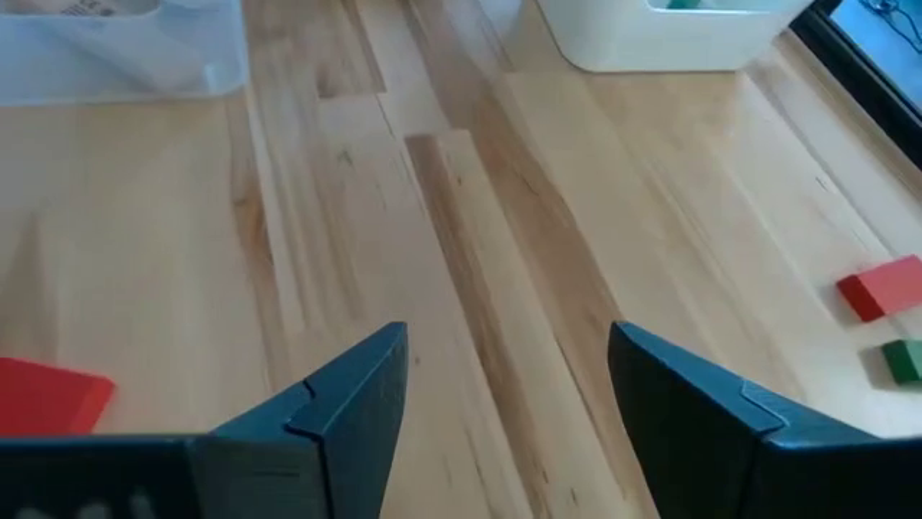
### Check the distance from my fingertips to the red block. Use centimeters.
About 31.3cm

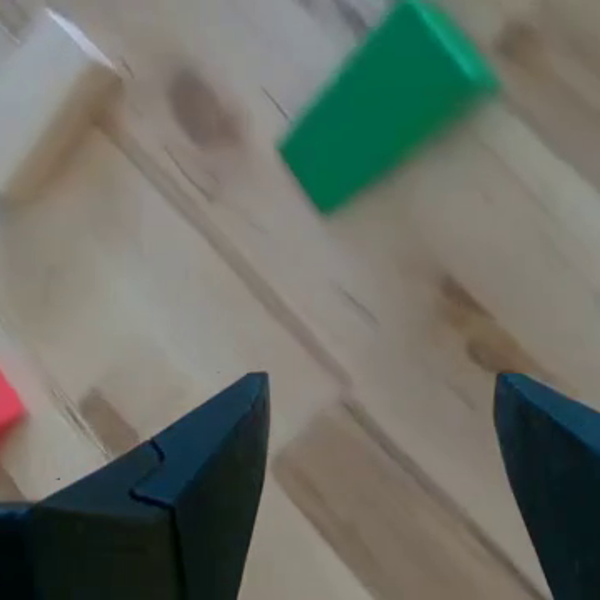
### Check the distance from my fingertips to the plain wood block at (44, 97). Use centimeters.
About 16.0cm

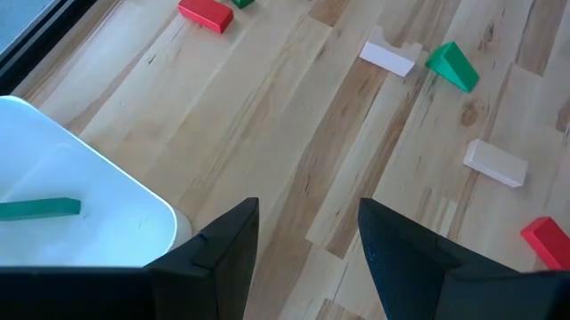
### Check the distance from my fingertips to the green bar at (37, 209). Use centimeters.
About 29.1cm

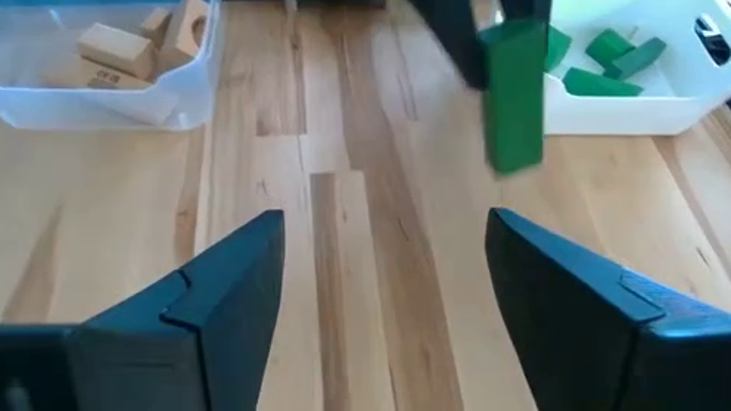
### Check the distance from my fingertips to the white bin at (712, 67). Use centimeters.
About 44.7cm

